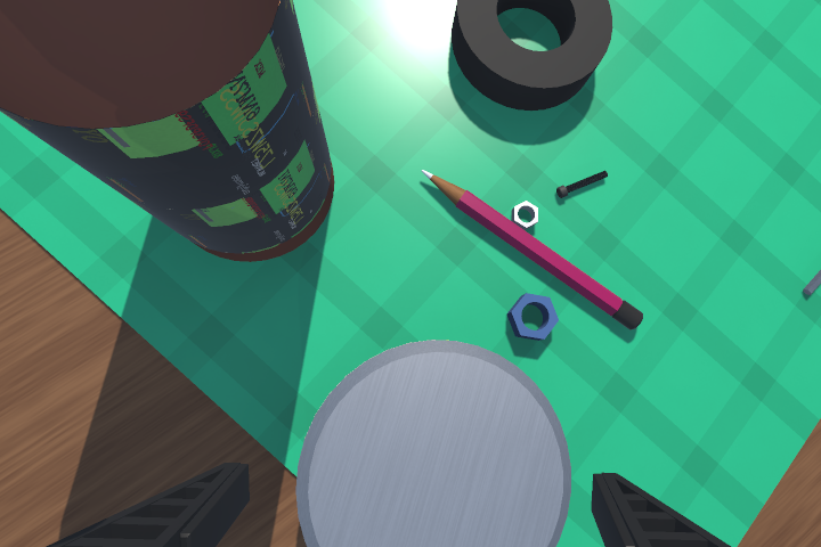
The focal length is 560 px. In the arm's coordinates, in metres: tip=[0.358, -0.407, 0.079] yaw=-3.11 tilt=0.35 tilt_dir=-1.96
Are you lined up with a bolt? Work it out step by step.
Bolt: at (580, 184)
Spot straight below the gripper: (411, 458)
Gap right in the image ≈ 0.066 m
Gap up in the image ≈ 0.102 m
Image right, in the arm's axes = (cos(yaw), sin(yaw)) = (cos(-3.11), sin(-3.11)) = (-1.000, -0.032)
Image up, in the arm's axes = (-sin(yaw), cos(yaw)) = (0.032, -1.000)
Move = gap right × image right + gap up × image up = 0.066 × (-1.000, -0.032) + 0.102 × (0.032, -1.000) = (-0.063, -0.104) m
Goal = tip + move = (0.358, -0.407) + (-0.063, -0.104) = (0.295, -0.511) m
Distance to move = √((-0.063)² + (-0.104)²) = 0.122 m
Lined up (within 0.02 m)? 0.122 ≥ 0.02, so no
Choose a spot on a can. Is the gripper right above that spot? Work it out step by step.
Can: at (435, 455)
Spot straight below the gripper: (411, 458)
Gap right in the image ≈ 0.007 m
Gap up in the image ≈ 0.001 m
Image right, in the arm's axes = (cos(yaw), sin(yaw)) = (cos(-3.11), sin(-3.11)) = (-1.000, -0.032)
Image up, in the arm's axes = (-sin(yaw), cos(yaw)) = (0.032, -1.000)
Move = gap right × image right + gap up × image up = 0.007 × (-1.000, -0.032) + 0.001 × (0.032, -1.000) = (-0.007, -0.001) m
Goal = tip + move = (0.358, -0.407) + (-0.007, -0.001) = (0.351, -0.408) m
Distance to move = √((-0.007)² + (-0.001)²) = 0.007 m
Lined up (within 0.02 m)? 0.007 < 0.02, so yes
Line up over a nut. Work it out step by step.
Nut: at (545, 311)
Spot straight below the gripper: (411, 458)
Gap right in the image ≈ 0.051 m
Gap up in the image ≈ 0.049 m
Image right, in the arm's axes = (cos(yaw), sin(yaw)) = (cos(-3.11), sin(-3.11)) = (-1.000, -0.032)
Image up, in the arm's axes = (-sin(yaw), cos(yaw)) = (0.032, -1.000)
Move = gap right × image right + gap up × image up = 0.051 × (-1.000, -0.032) + 0.049 × (0.032, -1.000) = (-0.049, -0.051) m
Goal = tip + move = (0.358, -0.407) + (-0.049, -0.051) = (0.309, -0.458) m
Distance to move = √((-0.049)² + (-0.051)²) = 0.071 m
Lined up to begin with (within 0.02 m)? 0.071 ≥ 0.02, so no
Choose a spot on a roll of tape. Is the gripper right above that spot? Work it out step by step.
Roll of tape: at (525, 68)
Spot straight below the gripper: (411, 458)
Gap right in the image ≈ 0.038 m
Gap up in the image ≈ 0.141 m
Image right, in the arm's axes = (cos(yaw), sin(yaw)) = (cos(-3.11), sin(-3.11)) = (-1.000, -0.032)
Image up, in the arm's axes = (-sin(yaw), cos(yaw)) = (0.032, -1.000)
Move = gap right × image right + gap up × image up = 0.038 × (-1.000, -0.032) + 0.141 × (0.032, -1.000) = (-0.033, -0.142) m
Goal = tip + move = (0.358, -0.407) + (-0.033, -0.142) = (0.325, -0.549) m
Distance to move = √((-0.033)² + (-0.142)²) = 0.146 m
Lined up (within 0.02 m)? 0.146 ≥ 0.02, so no
